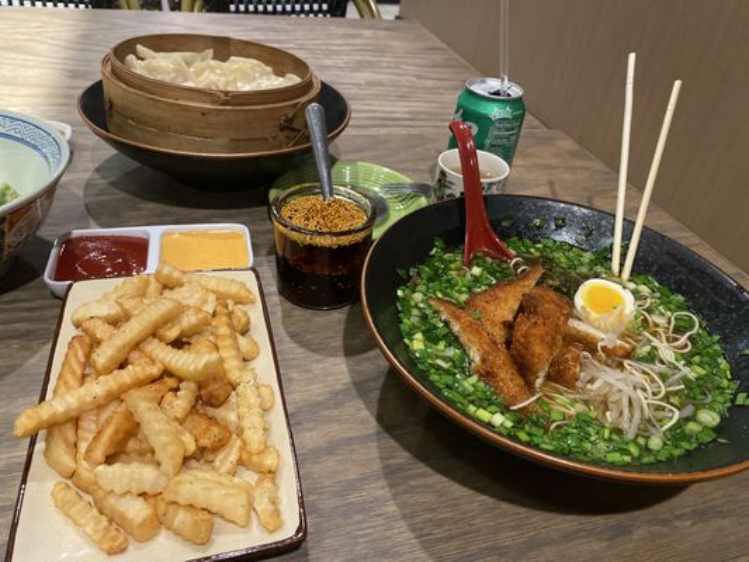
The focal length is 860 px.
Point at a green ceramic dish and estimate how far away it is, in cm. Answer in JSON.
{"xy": [360, 181], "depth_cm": 77.8}
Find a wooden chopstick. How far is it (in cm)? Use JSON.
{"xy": [623, 165], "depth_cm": 67.3}
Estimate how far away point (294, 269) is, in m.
0.629
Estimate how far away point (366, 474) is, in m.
0.539
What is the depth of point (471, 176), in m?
0.663
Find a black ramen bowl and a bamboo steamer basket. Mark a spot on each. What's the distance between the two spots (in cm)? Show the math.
Black ramen bowl: pixel (214, 165), depth ≈ 68.3 cm
Bamboo steamer basket: pixel (205, 114), depth ≈ 66.5 cm
Gap in the image plane ≈ 3.7 cm
Depth gap = 68.3 - 66.5 = 1.8 cm
Distance = √(gap in the image plane² + depth gap²) = √(3.7² + 1.8²) = 4.1 cm
